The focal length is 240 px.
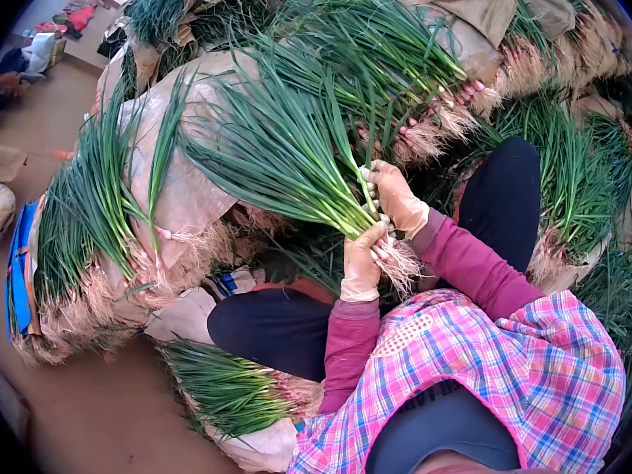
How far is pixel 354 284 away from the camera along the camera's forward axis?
0.384 metres

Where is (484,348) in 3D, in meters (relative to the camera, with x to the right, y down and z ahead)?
(0.187, 0.127, 0.203)

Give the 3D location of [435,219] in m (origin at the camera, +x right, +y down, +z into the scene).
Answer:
(0.194, -0.028, 0.360)

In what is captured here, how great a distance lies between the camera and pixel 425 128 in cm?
46.2

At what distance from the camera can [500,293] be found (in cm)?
28.5

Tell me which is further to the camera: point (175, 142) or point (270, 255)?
point (270, 255)

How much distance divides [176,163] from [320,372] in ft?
1.812

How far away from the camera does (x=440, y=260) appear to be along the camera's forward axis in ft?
1.196

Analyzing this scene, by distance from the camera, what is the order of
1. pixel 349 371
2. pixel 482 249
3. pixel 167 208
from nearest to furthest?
pixel 482 249 < pixel 349 371 < pixel 167 208

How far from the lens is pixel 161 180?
468mm

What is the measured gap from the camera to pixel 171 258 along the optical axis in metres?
0.449

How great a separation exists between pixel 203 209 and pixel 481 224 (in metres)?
0.598

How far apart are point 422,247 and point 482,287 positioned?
12.9 cm

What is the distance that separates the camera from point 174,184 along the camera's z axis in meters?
0.484

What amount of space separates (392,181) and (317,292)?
406 mm

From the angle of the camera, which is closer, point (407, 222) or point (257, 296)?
point (407, 222)

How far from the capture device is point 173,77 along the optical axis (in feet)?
1.681

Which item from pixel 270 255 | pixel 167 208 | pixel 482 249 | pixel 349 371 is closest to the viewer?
pixel 482 249

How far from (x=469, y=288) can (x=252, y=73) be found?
0.661m

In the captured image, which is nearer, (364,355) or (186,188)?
(364,355)

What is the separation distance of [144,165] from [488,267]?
2.396 feet

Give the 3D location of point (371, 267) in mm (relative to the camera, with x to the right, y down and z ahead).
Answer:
(92, 50, 391)

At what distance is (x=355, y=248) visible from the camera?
1.270 ft
